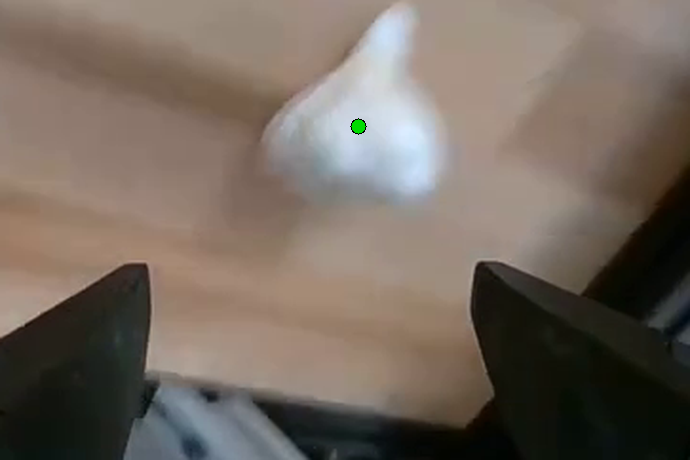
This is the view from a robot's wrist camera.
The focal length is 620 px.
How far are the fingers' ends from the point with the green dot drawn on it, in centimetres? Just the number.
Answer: 3.0
